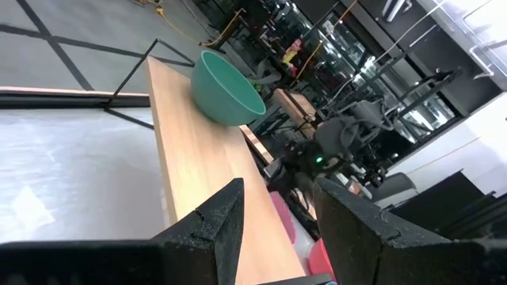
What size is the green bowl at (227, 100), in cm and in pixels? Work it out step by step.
Real size: about 12.9 cm
Edge pixels: (195, 66), (250, 121)
Apparent size = sqrt((250 - 195)^2 + (121 - 66)^2) = 78 px
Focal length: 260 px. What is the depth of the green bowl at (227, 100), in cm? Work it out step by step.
Depth = focal length * real size / apparent size = 260 * 12.9 / 78 = 43.0 cm
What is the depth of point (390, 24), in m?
3.725
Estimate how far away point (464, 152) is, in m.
3.375
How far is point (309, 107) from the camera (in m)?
2.536
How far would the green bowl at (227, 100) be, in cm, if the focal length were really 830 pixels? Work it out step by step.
Depth = focal length * real size / apparent size = 830 * 12.9 / 78 = 137.3 cm
